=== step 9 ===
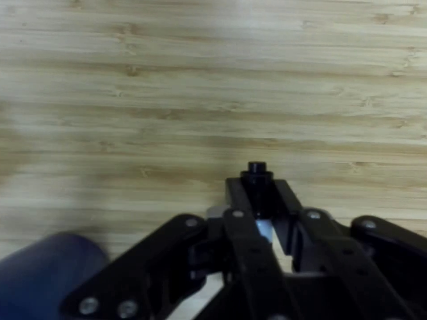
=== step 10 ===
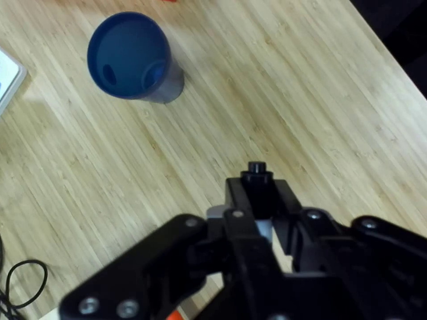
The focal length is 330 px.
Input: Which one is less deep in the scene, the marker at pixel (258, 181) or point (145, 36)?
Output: The marker at pixel (258, 181)
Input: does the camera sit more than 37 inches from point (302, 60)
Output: No
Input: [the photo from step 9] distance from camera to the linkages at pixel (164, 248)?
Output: 4.1 inches
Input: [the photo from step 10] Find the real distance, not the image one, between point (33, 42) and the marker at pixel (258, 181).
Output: 17.5 inches
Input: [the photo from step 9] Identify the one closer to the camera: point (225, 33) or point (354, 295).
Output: Point (354, 295)
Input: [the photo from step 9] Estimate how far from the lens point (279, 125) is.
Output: 8.9 inches
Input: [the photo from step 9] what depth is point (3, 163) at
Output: 8.3 inches
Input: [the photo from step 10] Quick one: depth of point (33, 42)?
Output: 18.1 inches
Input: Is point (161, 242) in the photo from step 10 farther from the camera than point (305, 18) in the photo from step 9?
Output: No
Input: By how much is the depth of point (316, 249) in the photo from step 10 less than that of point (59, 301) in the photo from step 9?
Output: 1.2 inches
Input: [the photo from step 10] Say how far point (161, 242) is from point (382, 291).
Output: 2.5 inches
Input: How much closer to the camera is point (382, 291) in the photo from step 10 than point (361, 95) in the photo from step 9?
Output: 5.8 inches
